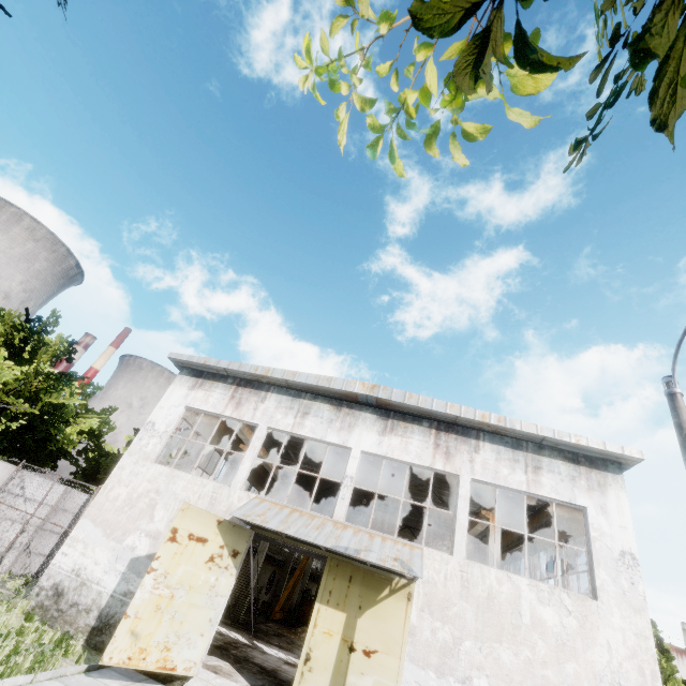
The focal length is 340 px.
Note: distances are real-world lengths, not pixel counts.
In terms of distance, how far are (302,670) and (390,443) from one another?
23.6ft

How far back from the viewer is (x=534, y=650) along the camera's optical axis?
952cm

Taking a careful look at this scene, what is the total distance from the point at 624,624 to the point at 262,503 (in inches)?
445

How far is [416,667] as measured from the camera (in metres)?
9.52

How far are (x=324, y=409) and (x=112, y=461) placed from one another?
47.2 feet

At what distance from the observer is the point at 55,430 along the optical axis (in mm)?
17562

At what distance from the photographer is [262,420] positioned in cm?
1461

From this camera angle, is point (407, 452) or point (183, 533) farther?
point (407, 452)

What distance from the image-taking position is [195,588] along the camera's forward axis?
10.3m

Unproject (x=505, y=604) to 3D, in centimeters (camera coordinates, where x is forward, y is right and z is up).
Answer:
(1018, 482, -775)

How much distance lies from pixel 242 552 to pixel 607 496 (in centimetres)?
1249

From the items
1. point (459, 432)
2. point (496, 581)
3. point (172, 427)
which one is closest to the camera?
point (496, 581)

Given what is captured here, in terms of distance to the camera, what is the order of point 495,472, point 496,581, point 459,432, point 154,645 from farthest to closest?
1. point 459,432
2. point 495,472
3. point 496,581
4. point 154,645

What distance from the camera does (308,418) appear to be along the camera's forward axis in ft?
47.5

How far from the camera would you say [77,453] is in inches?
762

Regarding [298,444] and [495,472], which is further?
[298,444]

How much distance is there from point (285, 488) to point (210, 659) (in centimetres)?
1269

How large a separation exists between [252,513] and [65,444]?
1337 centimetres

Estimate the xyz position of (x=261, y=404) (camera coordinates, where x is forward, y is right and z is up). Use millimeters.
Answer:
(15094, -3608, -2712)

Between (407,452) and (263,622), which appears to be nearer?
(407,452)

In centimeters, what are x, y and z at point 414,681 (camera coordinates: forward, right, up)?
(936, 194, -923)

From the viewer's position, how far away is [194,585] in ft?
33.8

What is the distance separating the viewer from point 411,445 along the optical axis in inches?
526
